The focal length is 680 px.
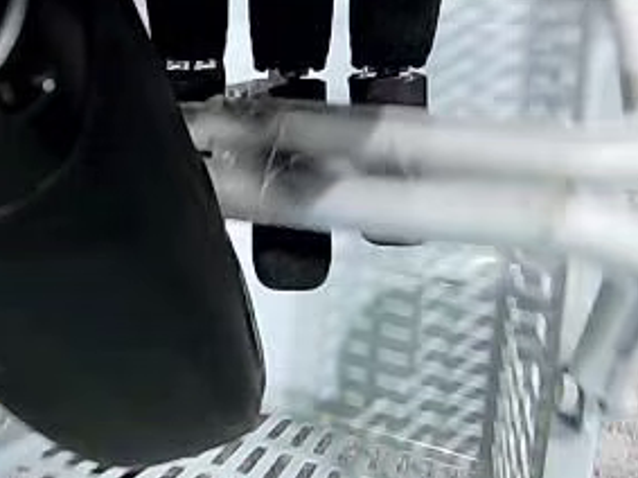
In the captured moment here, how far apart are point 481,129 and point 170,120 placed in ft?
0.173

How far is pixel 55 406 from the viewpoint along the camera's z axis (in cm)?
7.4

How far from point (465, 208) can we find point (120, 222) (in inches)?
2.02

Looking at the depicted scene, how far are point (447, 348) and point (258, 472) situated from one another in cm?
18.6

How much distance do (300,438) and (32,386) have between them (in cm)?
35.5

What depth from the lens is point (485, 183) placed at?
0.096m

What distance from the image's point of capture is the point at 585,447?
21.5 centimetres

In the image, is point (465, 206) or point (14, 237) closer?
point (14, 237)

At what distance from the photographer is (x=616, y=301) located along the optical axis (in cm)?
14.4

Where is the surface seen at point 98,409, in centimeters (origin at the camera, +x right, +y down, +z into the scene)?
(-2.5, 1.9, 7.6)

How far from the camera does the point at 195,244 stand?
6.8cm

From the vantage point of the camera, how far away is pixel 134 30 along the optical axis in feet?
0.189

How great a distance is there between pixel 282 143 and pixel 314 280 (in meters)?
0.046

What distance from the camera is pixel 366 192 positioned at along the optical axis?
95 millimetres

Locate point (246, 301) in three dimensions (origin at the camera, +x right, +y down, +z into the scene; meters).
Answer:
(-0.009, 0.007, 0.084)

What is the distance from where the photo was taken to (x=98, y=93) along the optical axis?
0.173 ft

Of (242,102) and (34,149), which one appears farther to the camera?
(242,102)

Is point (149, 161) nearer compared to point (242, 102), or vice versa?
point (149, 161)

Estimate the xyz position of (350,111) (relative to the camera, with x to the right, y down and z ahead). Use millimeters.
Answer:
(4, -18, 97)

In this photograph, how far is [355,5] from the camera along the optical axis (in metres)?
0.110
